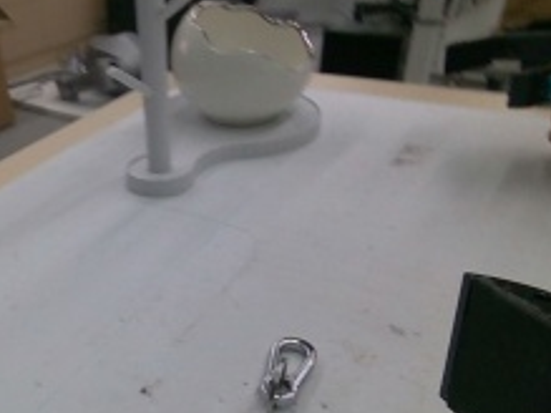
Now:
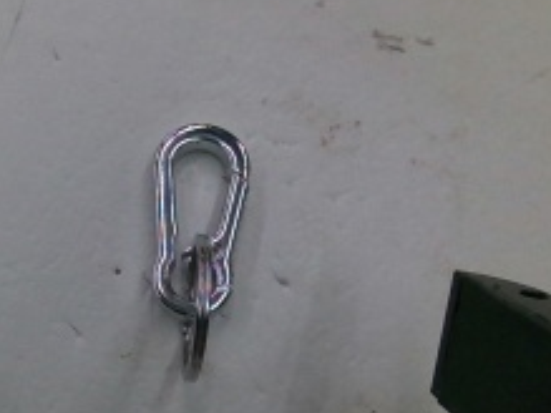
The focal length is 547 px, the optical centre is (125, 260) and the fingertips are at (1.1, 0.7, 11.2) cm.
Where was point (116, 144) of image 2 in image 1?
[256, 338]
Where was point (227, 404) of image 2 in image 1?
out of view
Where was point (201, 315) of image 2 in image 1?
[279, 400]
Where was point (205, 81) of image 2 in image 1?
[302, 327]
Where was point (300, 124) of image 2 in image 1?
[345, 351]
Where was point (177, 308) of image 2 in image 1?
[270, 400]
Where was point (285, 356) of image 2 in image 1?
out of view
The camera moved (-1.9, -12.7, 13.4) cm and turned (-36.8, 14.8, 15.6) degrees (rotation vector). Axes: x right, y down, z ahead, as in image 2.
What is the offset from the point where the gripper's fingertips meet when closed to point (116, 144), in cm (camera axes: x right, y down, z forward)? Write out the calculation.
In image 1: (256, 338)
Lens distortion: small
Corrected for the turn = (256, 338) rotated by (36.8, -14.8, -15.6) degrees = (82, -58)
Disparity in y = -58 - 144 = -202 px
Pixels from centre = -58 - 260 = -318 px
Depth = (focal length · move down - pixels from centre · move ahead) / disparity = (547 · (-12.7) - (-318) · 13.4) / (-202) = (-6946.9 - (-4261.2)) / (-202) = -2685.7 / (-202) = 13.3 cm
Right of the camera = (x - centre x) · depth / focal length = (116 - 125) · 13.3 / 547 = -0.2 cm
Down from the camera = (y - centre y) · depth / focal length = (144 - 260) · 13.3 / 547 = -2.8 cm
Offset = (right, down, depth) - fingertips = (-0.2, -2.8, 13.3) - (1.1, 0.7, 11.2) = (-1.3, -3.5, 2.1) cm
Between the fingers? no
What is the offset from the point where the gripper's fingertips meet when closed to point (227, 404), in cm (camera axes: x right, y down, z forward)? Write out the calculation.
In image 1: out of view, so can't triangulate
Depth ≈ 11.9 cm
Right of the camera = (x - centre x) · depth / focal length = (227 - 125) · 11.9 / 547 = 2.2 cm
Down from the camera = (y - centre y) · depth / focal length = (404 - 260) · 11.9 / 547 = 3.1 cm
Offset = (right, down, depth) - fingertips = (2.2, 3.1, 11.9) - (1.1, 0.7, 11.2) = (1.1, 2.4, 0.7) cm
Between the fingers? no
